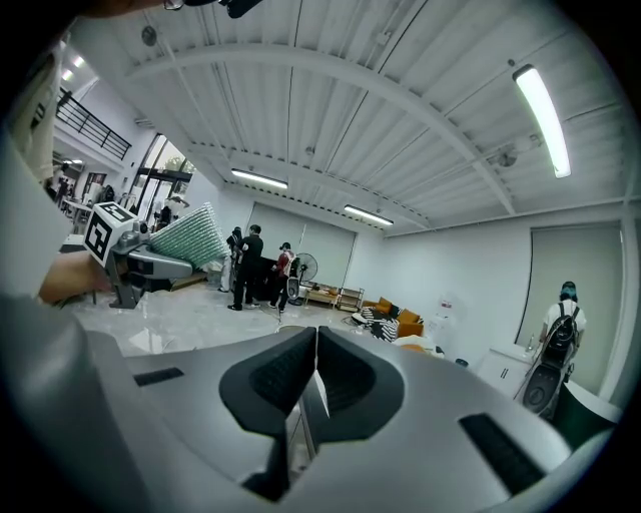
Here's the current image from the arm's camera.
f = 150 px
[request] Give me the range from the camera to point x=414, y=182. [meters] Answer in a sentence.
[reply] Its depth is about 2.12 m.
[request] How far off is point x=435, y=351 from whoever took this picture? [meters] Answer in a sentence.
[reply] It's roughly 1.83 m from the lens.
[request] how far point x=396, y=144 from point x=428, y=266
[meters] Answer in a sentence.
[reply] It's about 2.75 m.
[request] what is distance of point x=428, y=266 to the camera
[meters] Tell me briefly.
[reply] Maybe 3.09 m.
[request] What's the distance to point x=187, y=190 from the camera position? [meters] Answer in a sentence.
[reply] It's about 3.74 m away.
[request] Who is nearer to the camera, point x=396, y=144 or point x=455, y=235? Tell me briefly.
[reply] Closer: point x=396, y=144
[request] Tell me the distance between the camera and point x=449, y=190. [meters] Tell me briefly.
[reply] Maybe 1.92 m.
